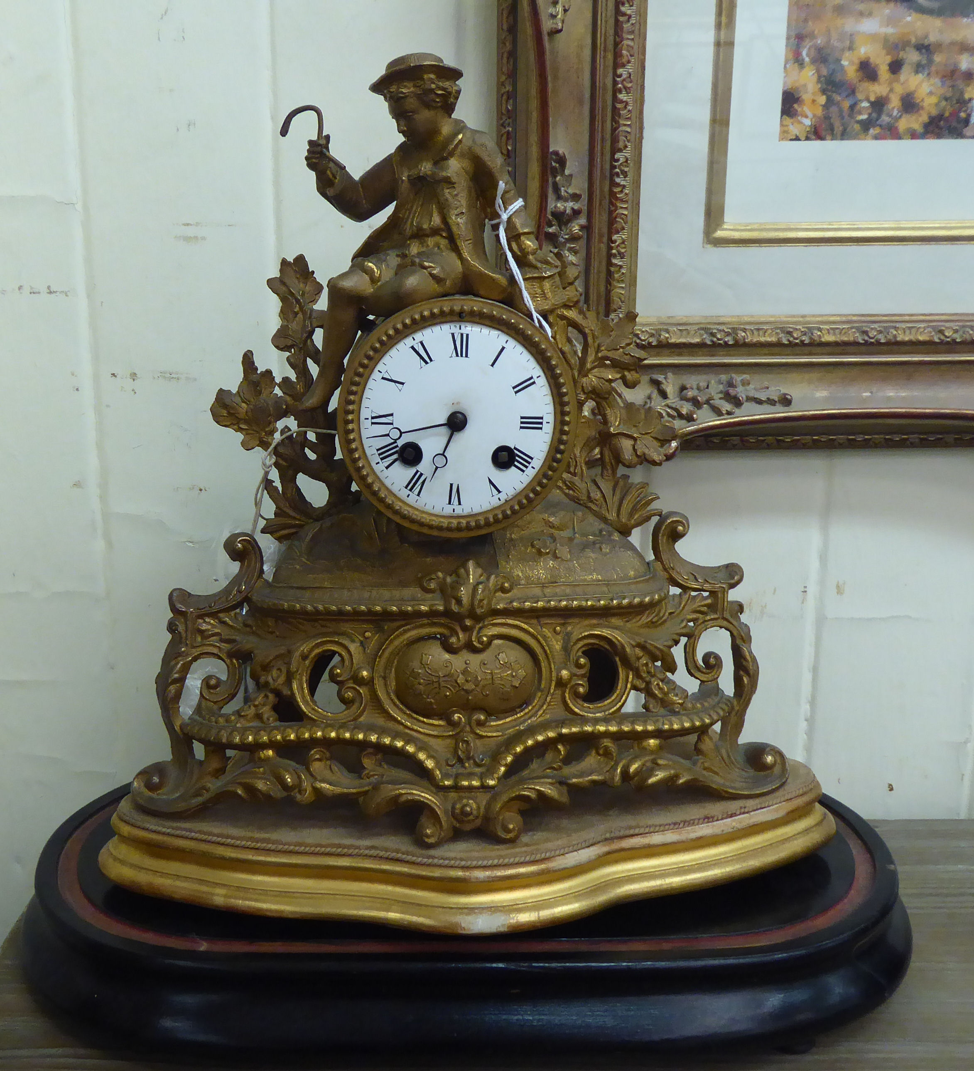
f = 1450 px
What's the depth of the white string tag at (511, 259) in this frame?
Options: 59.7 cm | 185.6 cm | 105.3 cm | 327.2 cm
59.7 cm
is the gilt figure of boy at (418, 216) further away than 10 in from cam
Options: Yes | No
Yes
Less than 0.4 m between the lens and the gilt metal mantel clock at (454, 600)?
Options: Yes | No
No
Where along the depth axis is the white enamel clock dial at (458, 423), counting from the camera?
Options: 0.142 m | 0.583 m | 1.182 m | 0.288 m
0.583 m
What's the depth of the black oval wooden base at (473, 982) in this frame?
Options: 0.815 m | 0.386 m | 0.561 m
0.561 m
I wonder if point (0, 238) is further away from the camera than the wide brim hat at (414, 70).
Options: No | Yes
Yes
